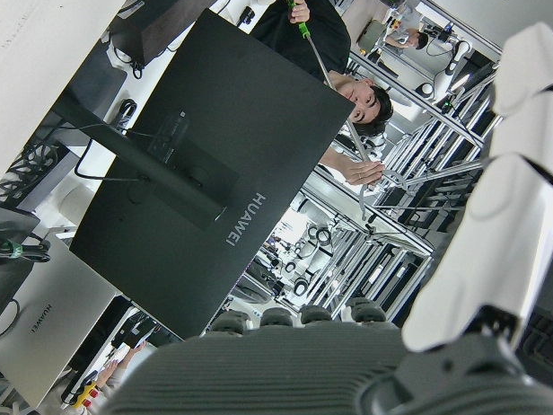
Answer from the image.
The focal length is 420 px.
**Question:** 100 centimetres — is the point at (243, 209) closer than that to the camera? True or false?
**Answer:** true

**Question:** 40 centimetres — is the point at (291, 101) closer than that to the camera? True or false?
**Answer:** false

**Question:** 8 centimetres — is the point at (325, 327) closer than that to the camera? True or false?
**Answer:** false

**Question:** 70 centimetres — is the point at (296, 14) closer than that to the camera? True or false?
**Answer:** false

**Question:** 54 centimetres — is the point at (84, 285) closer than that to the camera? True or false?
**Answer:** false

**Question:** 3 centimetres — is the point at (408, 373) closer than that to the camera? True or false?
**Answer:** false

